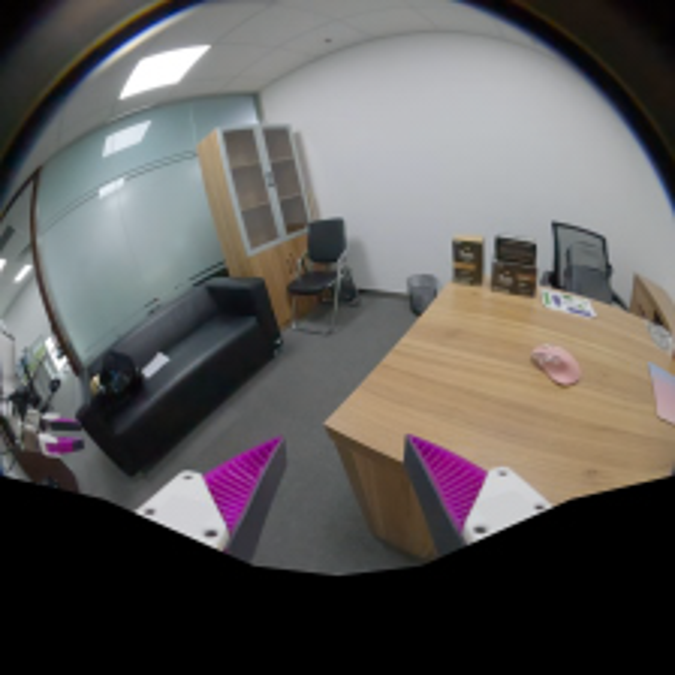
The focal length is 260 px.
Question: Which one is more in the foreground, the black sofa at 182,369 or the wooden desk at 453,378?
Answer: the wooden desk

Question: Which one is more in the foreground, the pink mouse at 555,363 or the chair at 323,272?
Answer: the pink mouse

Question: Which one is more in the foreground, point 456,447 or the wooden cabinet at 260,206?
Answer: point 456,447

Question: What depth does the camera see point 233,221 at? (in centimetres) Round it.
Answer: 182 cm

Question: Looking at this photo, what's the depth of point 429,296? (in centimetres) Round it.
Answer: 199 cm

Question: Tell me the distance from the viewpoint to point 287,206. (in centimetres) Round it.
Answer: 215 cm

